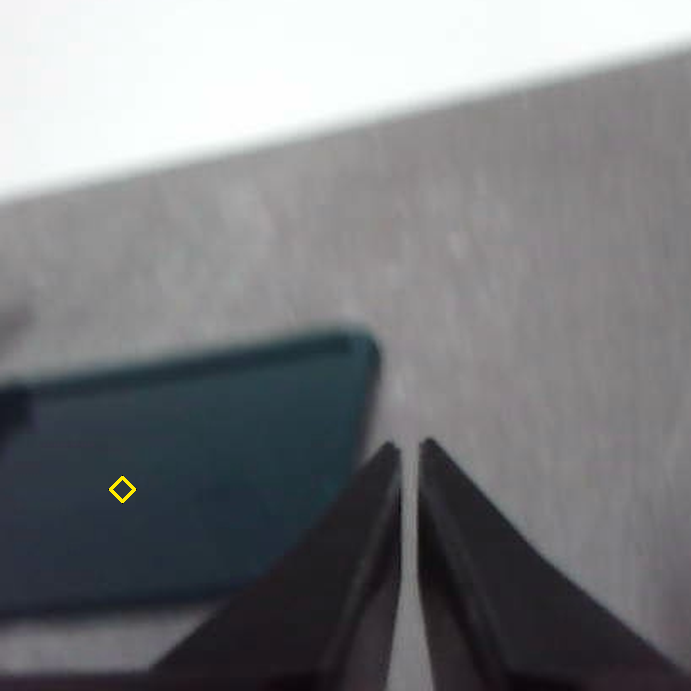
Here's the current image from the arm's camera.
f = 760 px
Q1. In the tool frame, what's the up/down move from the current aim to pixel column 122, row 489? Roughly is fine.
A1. The up/down offset of pixel column 122, row 489 from the tool axis, in the gripper frame, is 6 inches down.

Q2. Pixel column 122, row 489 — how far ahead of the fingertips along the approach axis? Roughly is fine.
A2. The gripper's remaining advance to be level with pixel column 122, row 489 is 8 inches.

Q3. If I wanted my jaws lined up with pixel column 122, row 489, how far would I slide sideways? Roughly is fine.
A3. The side-to-side move that centers the gripper on pixel column 122, row 489 is 5 inches to the left.

